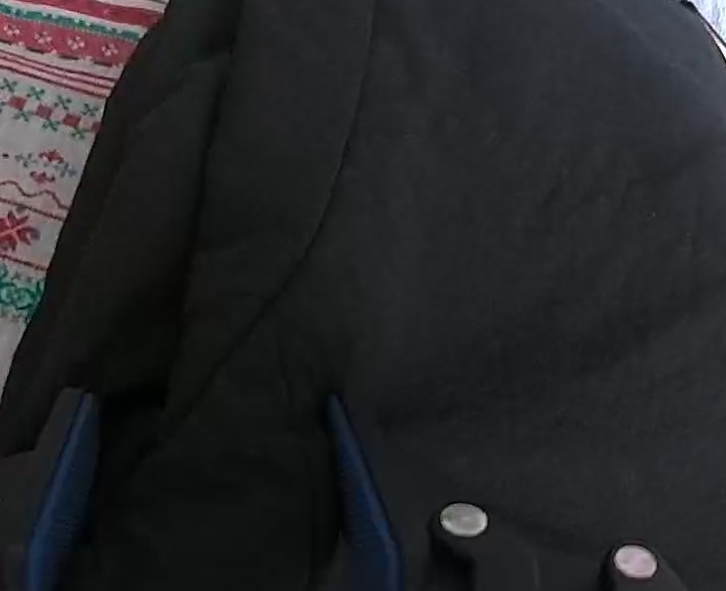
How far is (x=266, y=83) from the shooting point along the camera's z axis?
136mm

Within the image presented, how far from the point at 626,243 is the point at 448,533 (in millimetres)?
117

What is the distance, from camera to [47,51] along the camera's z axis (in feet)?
0.65

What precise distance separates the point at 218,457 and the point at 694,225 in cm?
16.4

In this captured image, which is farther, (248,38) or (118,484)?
(248,38)

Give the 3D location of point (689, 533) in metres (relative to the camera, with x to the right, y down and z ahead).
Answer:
(0.105, 0.072, 0.157)

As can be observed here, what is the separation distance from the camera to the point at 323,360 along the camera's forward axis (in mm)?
119

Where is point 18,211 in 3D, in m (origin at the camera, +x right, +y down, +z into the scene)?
(-0.102, -0.025, 0.159)

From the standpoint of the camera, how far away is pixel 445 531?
0.266 feet

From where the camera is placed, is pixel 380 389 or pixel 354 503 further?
pixel 380 389

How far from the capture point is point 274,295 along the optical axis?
0.12 meters

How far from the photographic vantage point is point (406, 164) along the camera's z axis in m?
0.14

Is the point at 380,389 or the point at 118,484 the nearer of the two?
the point at 118,484

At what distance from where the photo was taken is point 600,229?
0.16m

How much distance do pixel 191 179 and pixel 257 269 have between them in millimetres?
26

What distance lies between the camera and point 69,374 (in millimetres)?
108

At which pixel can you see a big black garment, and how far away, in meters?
[427, 128], 0.148 meters

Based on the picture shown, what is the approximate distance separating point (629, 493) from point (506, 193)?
8.8 cm
